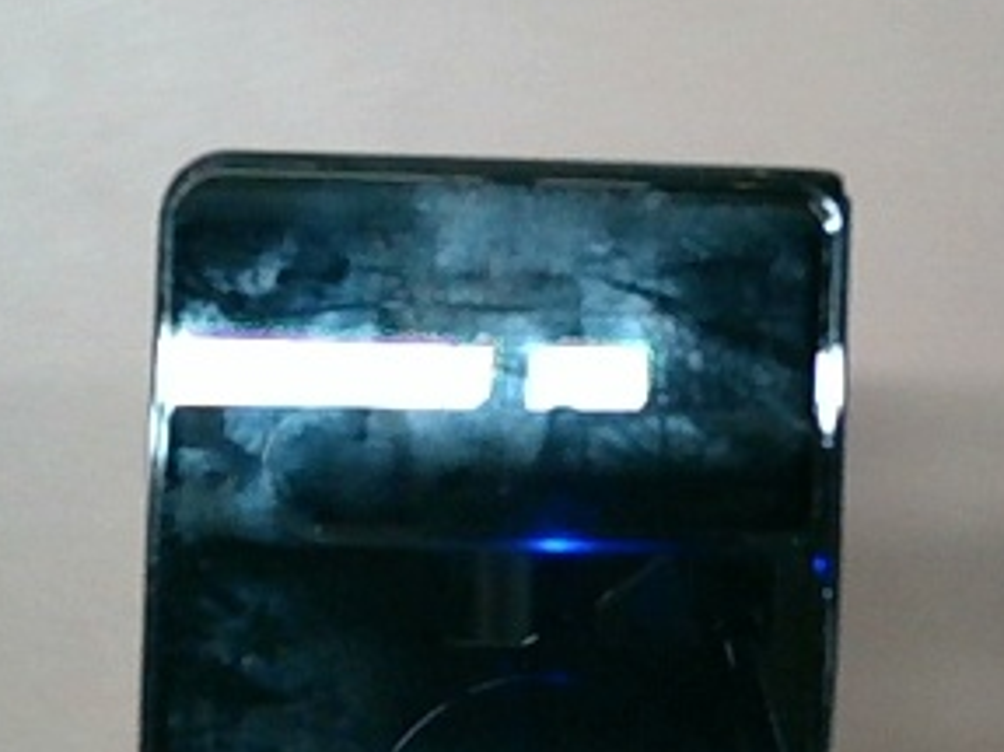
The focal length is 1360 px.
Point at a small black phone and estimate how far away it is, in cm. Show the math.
Pixel: (484, 729)
Opposite edges: (144, 716), (826, 741)
Size in pixels = sqrt((826 - 144)^2 + (741 - 716)^2) = 682 px
True size ≈ 6.9 cm
Depth = focal length * true size / size in pixels = 1360 * 6.9 / 682 = 13.8 cm
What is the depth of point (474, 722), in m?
0.14
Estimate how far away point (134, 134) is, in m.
0.30
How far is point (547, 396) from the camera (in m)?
0.14
